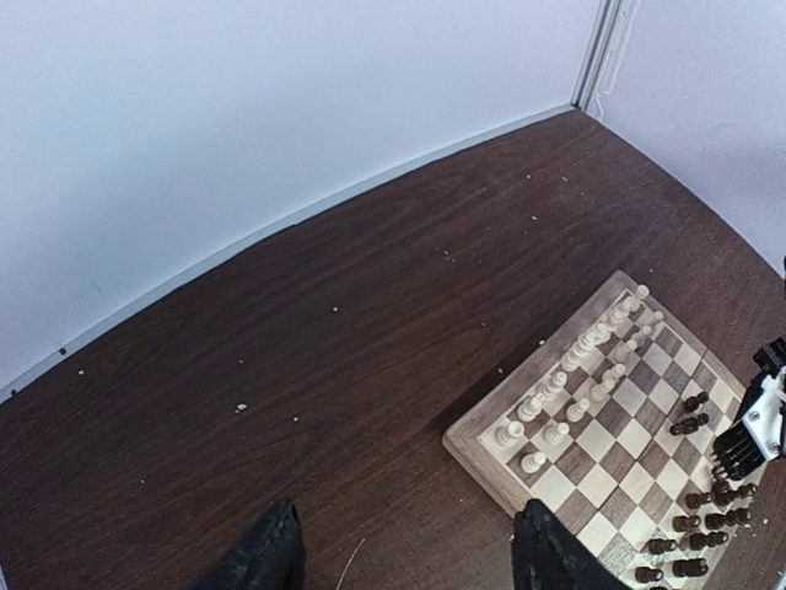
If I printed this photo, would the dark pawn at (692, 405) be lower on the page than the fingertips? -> no
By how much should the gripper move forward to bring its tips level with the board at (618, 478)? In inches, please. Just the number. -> 6.3
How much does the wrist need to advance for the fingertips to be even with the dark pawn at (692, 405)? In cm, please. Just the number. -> 20.8
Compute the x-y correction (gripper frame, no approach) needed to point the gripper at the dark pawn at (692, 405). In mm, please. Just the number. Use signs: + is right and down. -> +285, +142
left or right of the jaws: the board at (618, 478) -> right
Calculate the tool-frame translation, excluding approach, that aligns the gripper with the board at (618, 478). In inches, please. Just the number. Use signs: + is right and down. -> +7.3, +7.0
